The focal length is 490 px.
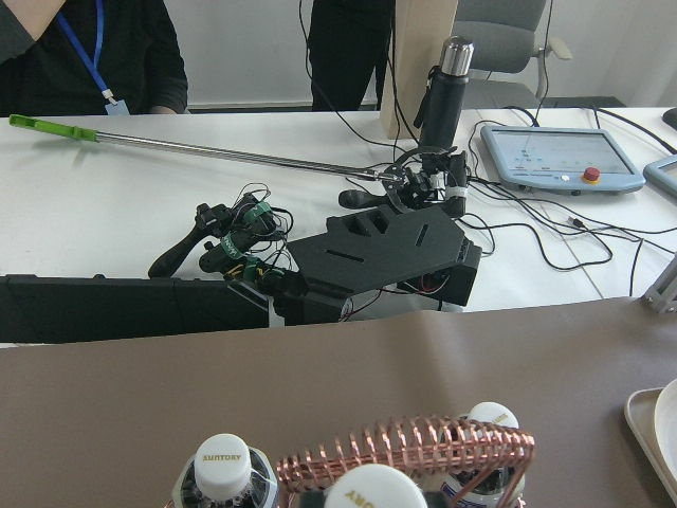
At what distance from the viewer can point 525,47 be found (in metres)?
2.01

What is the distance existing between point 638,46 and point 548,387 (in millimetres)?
2609

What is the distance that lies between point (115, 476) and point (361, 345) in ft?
0.92

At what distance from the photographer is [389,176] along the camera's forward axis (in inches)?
34.34

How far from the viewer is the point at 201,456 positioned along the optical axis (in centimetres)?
26.6

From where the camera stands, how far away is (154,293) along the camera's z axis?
1.869 feet

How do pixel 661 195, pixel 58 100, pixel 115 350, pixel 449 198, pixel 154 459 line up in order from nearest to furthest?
pixel 154 459 < pixel 115 350 < pixel 449 198 < pixel 661 195 < pixel 58 100

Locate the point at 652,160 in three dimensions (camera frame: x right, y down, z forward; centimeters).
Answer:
(70.5, -21.7, 110.4)

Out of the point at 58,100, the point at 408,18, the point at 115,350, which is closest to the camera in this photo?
the point at 115,350

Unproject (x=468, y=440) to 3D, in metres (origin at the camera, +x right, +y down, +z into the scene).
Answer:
(0.045, 0.064, 0.172)

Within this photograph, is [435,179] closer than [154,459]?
No

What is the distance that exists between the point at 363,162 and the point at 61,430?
2.378 ft

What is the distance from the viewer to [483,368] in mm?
568

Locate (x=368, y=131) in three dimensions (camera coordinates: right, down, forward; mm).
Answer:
(66, -280, 1103)

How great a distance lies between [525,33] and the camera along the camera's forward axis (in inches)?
78.77

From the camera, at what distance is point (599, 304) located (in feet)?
2.13

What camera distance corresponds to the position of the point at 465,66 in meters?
0.92

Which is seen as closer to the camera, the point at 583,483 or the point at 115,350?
the point at 583,483

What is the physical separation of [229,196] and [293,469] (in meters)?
0.79

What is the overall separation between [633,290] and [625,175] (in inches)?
11.94

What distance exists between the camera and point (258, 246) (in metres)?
0.77

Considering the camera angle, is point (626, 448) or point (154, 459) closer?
point (154, 459)

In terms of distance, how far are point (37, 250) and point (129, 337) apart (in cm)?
29.5
